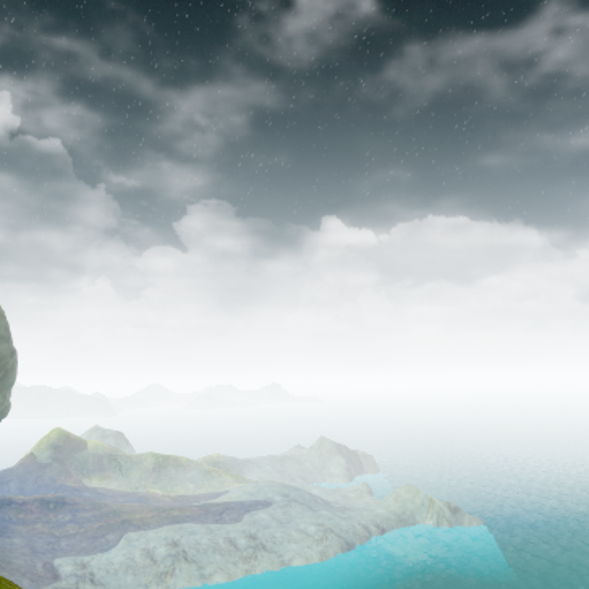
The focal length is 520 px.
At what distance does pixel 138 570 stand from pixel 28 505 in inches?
694

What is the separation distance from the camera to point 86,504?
59829 millimetres

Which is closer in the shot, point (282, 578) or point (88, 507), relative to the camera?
point (282, 578)

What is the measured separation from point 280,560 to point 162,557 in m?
10.7

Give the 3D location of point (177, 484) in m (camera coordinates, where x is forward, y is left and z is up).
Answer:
(75.09, 16.03, -25.44)

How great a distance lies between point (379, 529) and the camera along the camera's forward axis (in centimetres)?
6032

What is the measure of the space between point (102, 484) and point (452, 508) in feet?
148

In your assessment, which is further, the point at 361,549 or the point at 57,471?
the point at 57,471

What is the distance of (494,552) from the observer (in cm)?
6018

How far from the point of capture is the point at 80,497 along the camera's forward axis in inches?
2444

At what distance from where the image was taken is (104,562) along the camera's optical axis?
47.1 metres

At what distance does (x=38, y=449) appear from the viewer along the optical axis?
73842 millimetres

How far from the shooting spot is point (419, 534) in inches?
2464

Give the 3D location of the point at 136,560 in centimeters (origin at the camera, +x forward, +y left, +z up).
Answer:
(4770, 1347, -2236)

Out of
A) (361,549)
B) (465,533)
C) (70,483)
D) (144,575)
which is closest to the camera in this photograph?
(144,575)

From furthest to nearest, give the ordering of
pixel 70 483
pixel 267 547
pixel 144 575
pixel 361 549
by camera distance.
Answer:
1. pixel 70 483
2. pixel 361 549
3. pixel 267 547
4. pixel 144 575

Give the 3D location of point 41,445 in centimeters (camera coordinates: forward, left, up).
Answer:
(7437, 3455, -2001)

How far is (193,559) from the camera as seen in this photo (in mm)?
48872

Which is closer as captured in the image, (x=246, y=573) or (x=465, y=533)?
(x=246, y=573)

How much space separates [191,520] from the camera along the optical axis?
182 feet

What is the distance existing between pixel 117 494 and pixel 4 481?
45.5ft

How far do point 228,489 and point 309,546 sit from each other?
2033cm

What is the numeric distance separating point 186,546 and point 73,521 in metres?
13.1
